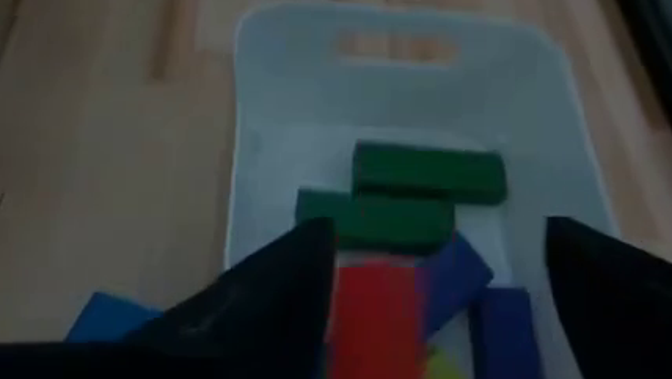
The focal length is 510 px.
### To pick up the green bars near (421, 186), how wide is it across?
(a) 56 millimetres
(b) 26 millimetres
b

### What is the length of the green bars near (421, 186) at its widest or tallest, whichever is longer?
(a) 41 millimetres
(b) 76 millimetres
b

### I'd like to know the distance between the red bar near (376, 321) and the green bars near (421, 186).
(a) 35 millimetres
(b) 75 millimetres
b

